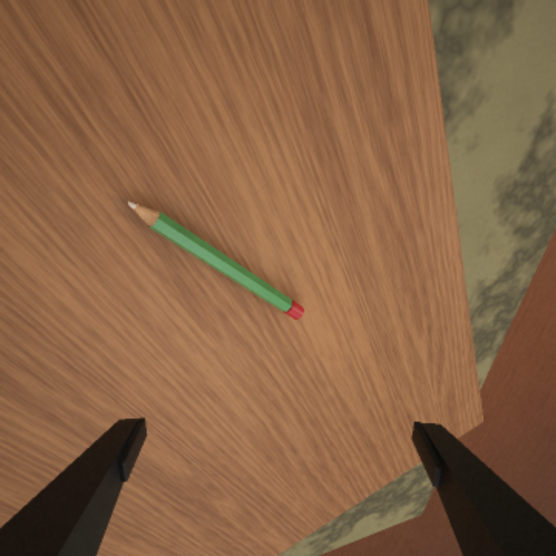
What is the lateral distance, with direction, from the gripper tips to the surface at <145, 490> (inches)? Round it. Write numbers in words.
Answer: left four inches
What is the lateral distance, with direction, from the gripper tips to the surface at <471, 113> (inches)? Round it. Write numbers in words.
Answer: right four inches
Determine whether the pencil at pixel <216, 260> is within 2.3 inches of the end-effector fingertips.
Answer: no
